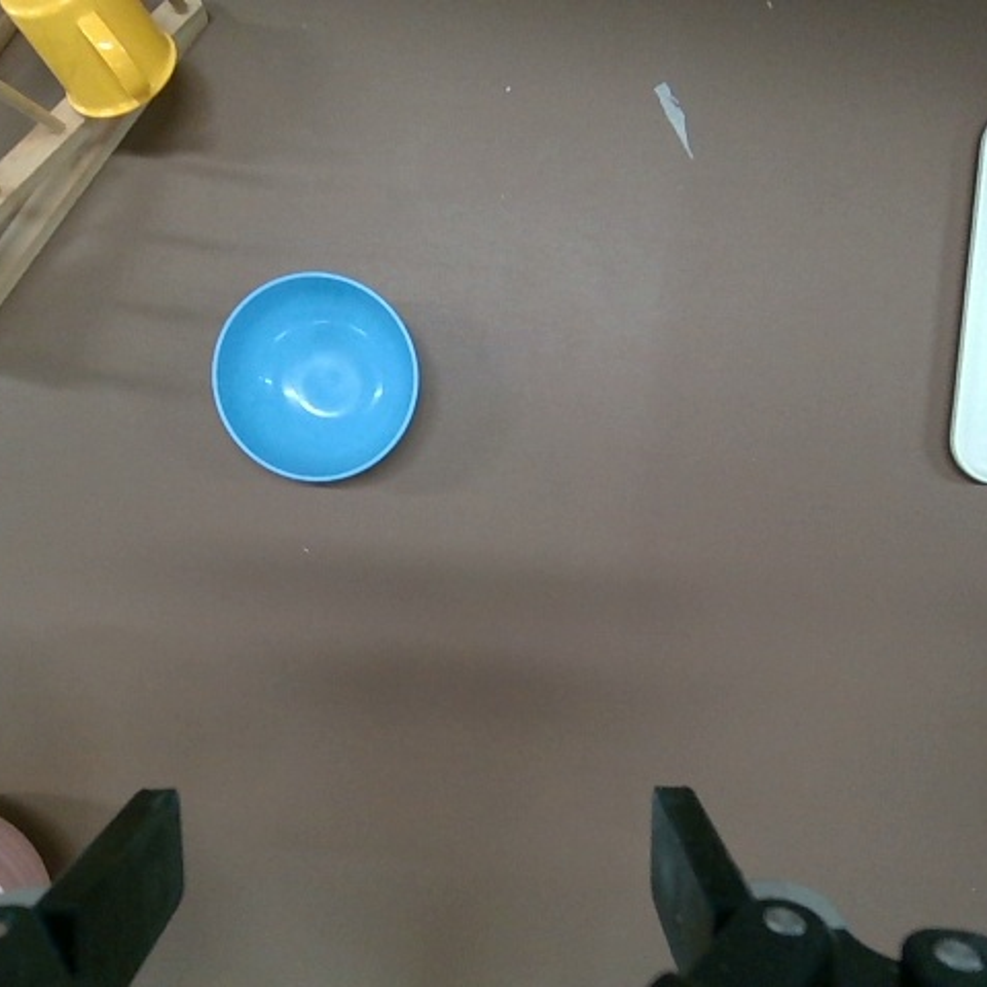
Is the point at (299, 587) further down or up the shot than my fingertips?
up

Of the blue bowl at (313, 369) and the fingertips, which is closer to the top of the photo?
the blue bowl at (313, 369)

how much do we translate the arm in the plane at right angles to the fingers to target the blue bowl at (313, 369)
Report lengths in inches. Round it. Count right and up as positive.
[-4, +5]

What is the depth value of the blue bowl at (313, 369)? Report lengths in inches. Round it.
22

